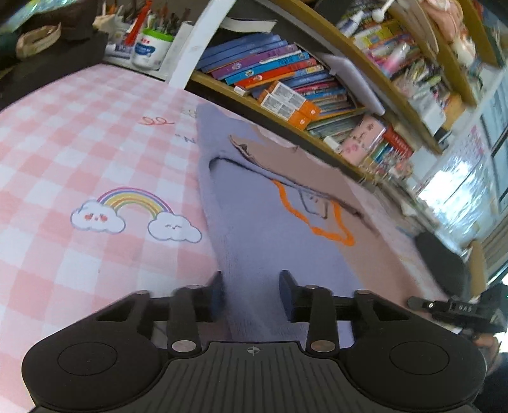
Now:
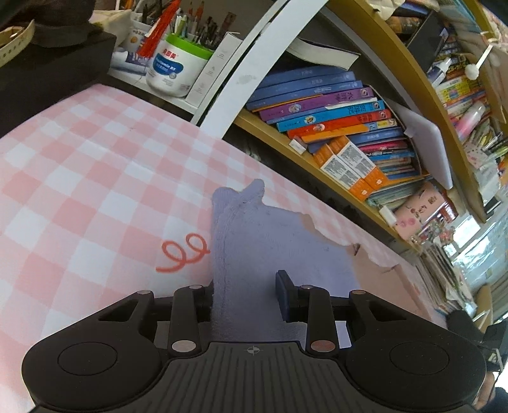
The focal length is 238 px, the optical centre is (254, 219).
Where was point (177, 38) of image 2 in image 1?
[150, 30]
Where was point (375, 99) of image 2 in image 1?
[299, 51]
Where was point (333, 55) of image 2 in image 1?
[257, 24]
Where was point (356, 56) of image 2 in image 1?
[273, 22]
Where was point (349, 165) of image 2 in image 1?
[283, 100]
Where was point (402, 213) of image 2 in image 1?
[347, 142]
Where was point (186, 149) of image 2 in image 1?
[159, 92]
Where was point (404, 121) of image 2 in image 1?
[328, 64]
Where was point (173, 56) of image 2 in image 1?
[148, 42]
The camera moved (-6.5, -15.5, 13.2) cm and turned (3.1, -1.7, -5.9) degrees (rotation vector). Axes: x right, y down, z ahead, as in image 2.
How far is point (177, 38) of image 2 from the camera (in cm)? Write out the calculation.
In image 1: (150, 30)
Lens distortion: too large to triangulate
Depth ≈ 28.7 cm
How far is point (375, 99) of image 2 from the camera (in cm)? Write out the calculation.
In image 1: (299, 51)
Lens distortion: too large to triangulate
Depth ≈ 38.7 cm
